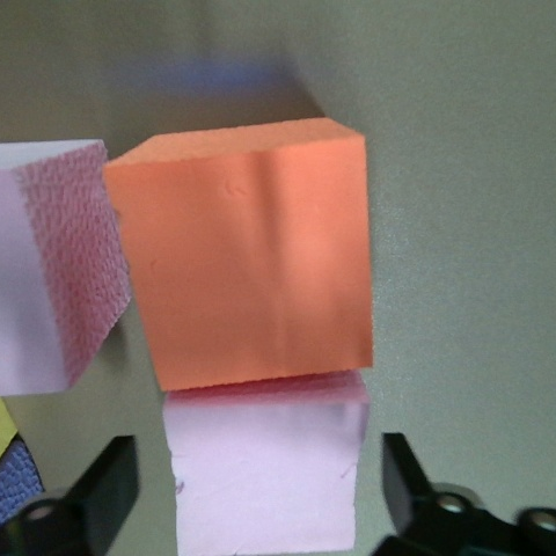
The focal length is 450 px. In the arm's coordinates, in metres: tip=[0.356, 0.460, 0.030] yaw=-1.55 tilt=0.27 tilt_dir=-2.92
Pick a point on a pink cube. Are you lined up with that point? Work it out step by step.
Pink cube: at (264, 475)
Going straight down, the gripper lands at: (260, 442)
Error right in the image ≈ 0.001 m
Error up in the image ≈ 0.014 m (as if seen from straight overhead; perspective puts the point's pixel below the landing spot)
Image right, in the arm's axes = (cos(yaw), sin(yaw)) = (cos(-1.55), sin(-1.55)) = (0.021, -1.000)
Image up, in the arm's axes = (-sin(yaw), cos(yaw)) = (1.000, 0.021)
Move = error right × image right + error up × image up = 0.001 × (0.021, -1.000) + 0.014 × (1.000, 0.021) = (0.014, -0.001) m
Target = tip + move = (0.356, 0.460) + (0.014, -0.001) = (0.370, 0.459) m
Length of the move = √(0.014² + (-0.001)²) = 0.014 m
Lined up (within 0.02 m)? 0.014 < 0.02, so yes
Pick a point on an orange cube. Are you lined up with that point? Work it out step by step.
Orange cube: at (247, 261)
Going straight down, the gripper lands at: (260, 442)
Error right in the image ≈ 0.000 m
Error up in the image ≈ 0.080 m
Image right, in the arm's axes = (cos(yaw), sin(yaw)) = (cos(-1.55), sin(-1.55)) = (0.021, -1.000)
Image up, in the arm's axes = (-sin(yaw), cos(yaw)) = (1.000, 0.021)
Move = error right × image right + error up × image up = 0.000 × (0.021, -1.000) + 0.080 × (1.000, 0.021) = (0.080, 0.002) m
Target = tip + move = (0.356, 0.460) + (0.080, 0.002) = (0.436, 0.462) m
Length of the move = √(0.080² + 0.002²) = 0.080 m
Lined up (within 0.02 m)? 0.080 ≥ 0.02, so no
